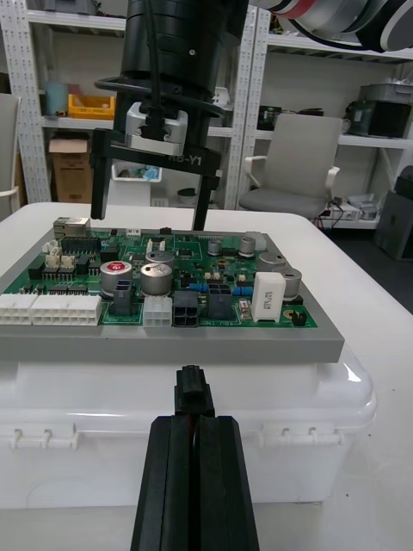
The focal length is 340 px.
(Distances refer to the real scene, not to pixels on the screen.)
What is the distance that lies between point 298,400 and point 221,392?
43 mm

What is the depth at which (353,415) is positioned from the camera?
0.620ft

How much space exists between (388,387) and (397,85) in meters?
2.73

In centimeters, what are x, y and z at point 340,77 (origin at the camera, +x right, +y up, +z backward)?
(107.3, 154.9, -262.1)

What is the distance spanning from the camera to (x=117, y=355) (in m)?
0.16

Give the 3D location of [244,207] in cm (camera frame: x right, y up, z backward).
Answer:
(24.5, 40.0, -201.2)

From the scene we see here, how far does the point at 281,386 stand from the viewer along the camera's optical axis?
0.18 m

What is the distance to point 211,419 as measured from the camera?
0.329ft

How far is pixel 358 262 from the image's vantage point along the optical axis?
7.776ft

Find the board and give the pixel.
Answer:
(172, 275)

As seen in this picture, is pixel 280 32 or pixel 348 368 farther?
pixel 280 32

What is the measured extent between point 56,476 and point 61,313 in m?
0.12

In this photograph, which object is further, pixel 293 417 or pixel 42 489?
pixel 42 489

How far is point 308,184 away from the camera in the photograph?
2.00 m

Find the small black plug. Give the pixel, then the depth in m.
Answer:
(194, 396), 0.112 m

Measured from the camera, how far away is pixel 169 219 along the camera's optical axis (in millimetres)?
785

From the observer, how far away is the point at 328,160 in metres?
1.96

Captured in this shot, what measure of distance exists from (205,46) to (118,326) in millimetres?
243

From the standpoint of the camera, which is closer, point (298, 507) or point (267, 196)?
point (298, 507)
